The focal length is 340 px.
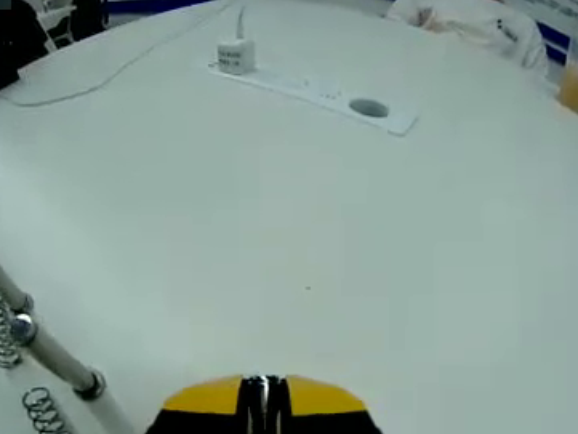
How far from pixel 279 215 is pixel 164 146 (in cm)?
12.3

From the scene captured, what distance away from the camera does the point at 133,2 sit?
9.215 ft

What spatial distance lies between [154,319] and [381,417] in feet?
0.381

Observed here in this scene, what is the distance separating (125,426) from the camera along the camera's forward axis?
0.111 metres

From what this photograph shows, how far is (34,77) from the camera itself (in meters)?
0.433

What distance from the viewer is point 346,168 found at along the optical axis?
0.805ft

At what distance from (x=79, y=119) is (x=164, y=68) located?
0.151 meters

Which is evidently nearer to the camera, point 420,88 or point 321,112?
point 321,112

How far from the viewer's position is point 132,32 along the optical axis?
0.585 m

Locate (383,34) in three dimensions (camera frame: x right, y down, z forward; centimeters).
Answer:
(19.8, -37.0, 59.6)

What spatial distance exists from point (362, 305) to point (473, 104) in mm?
339

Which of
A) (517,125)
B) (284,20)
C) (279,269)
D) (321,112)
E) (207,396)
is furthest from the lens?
(284,20)

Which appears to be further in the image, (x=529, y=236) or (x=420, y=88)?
(x=420, y=88)

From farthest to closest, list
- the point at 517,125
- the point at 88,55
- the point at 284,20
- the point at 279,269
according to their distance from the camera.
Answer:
the point at 284,20
the point at 88,55
the point at 517,125
the point at 279,269

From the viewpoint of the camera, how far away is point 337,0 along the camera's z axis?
1.837 metres

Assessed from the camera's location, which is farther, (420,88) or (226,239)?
(420,88)

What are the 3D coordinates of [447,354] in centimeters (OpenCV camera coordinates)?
(7.9, 6.7, 14.4)

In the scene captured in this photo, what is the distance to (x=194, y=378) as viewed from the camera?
0.132m

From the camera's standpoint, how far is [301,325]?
15.5cm

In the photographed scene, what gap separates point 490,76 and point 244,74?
1.445 feet

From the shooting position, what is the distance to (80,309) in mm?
149

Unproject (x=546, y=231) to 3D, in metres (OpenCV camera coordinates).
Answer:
(0.205, 0.011, 0.210)

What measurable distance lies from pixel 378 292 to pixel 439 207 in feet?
0.296
